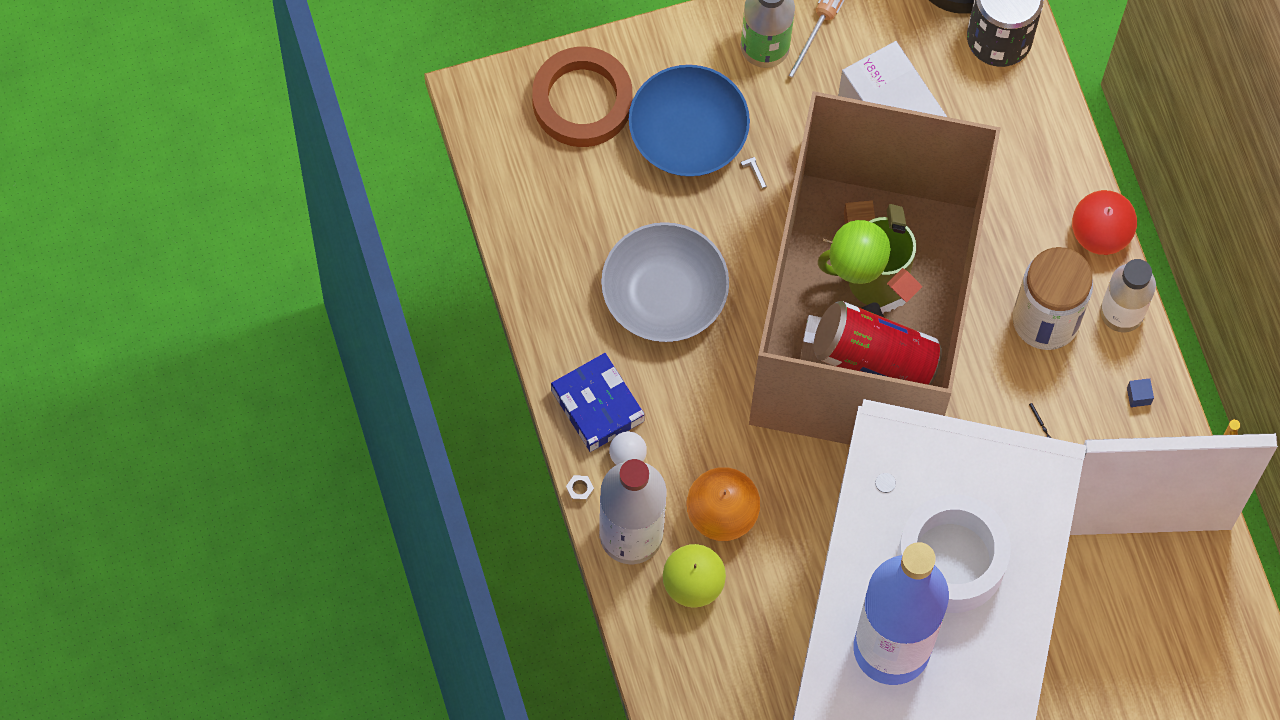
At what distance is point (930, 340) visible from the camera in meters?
4.00

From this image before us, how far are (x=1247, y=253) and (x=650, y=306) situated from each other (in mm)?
790

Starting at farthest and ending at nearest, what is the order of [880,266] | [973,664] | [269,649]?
1. [269,649]
2. [880,266]
3. [973,664]

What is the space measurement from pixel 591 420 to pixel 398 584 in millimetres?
700

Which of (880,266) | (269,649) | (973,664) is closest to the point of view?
(973,664)

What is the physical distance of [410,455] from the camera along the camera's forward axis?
12.518 feet

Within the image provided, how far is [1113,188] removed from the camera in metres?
4.20

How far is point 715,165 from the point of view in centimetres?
417.8

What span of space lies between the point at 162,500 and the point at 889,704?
132.2 centimetres

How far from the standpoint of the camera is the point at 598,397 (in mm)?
4076

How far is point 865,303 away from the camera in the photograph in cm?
414.2

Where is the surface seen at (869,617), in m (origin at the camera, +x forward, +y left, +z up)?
(3.567, -0.214, -0.241)

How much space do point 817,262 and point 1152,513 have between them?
464mm

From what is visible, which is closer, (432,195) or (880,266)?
(880,266)

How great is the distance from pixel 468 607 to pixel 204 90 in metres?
1.51

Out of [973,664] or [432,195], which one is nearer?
[973,664]

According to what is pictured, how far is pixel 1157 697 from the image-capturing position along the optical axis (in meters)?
4.00

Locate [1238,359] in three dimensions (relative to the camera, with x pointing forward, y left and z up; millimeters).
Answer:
(4656, -730, 1)

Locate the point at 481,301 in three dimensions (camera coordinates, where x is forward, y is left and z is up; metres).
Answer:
(4.815, 0.200, 0.074)

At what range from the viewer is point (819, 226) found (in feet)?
13.69

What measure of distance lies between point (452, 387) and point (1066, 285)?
40.42 inches

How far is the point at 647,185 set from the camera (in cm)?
418.9

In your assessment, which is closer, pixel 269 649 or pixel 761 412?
pixel 761 412
